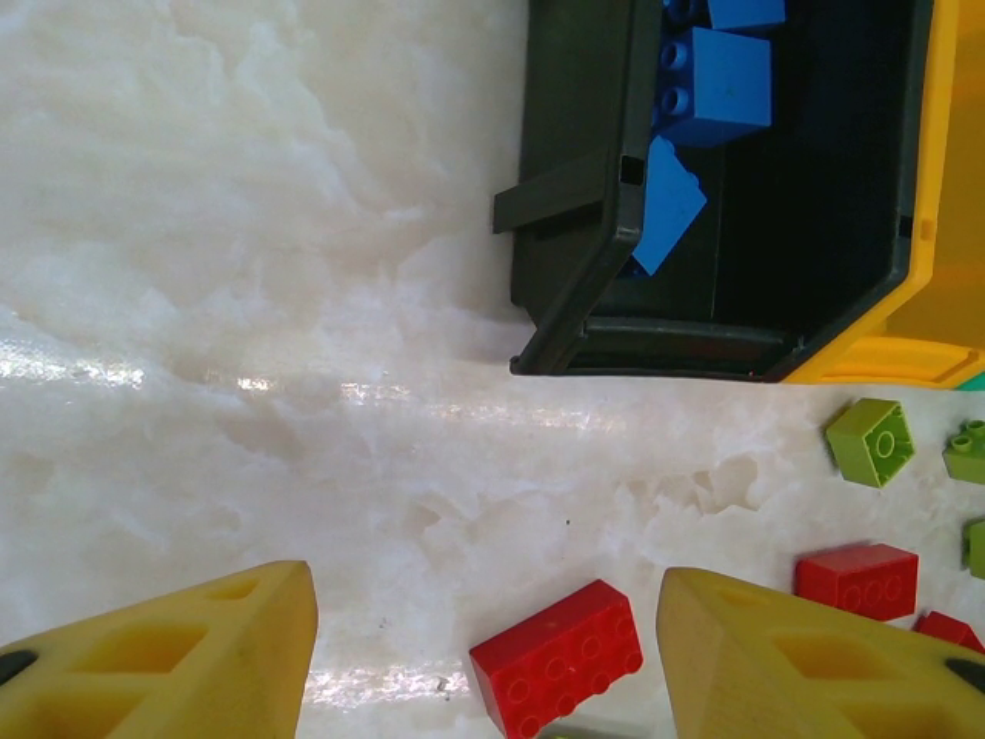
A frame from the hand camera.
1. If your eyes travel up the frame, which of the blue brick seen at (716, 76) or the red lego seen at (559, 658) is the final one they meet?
The blue brick
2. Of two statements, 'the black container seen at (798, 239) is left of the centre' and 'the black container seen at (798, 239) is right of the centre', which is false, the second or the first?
The first
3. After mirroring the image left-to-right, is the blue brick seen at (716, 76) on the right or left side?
Left
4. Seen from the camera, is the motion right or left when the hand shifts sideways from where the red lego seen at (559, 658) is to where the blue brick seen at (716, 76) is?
Right
